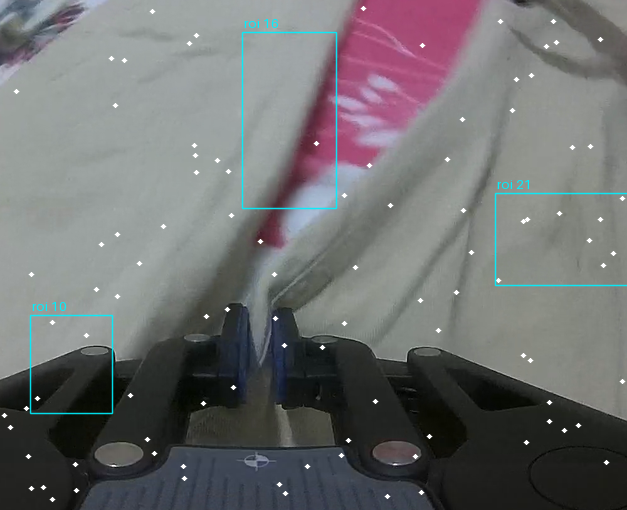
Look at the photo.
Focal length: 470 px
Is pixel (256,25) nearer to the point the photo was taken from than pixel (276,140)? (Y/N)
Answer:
N
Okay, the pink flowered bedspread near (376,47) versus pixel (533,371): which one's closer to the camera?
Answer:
pixel (533,371)
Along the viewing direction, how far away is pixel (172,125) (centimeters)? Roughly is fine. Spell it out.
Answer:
twenty-three centimetres
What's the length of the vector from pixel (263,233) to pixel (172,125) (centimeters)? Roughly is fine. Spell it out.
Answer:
nine centimetres
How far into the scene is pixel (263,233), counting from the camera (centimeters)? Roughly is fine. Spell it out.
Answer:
twenty centimetres
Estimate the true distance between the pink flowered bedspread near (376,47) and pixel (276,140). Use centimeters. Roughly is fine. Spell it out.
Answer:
eleven centimetres
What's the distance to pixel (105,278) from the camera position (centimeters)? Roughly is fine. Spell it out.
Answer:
eighteen centimetres
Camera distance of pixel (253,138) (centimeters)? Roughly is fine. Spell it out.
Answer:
twenty-two centimetres
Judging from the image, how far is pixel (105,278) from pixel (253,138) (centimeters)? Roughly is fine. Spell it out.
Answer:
ten centimetres
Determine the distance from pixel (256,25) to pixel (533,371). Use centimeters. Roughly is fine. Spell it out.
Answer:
twenty-seven centimetres
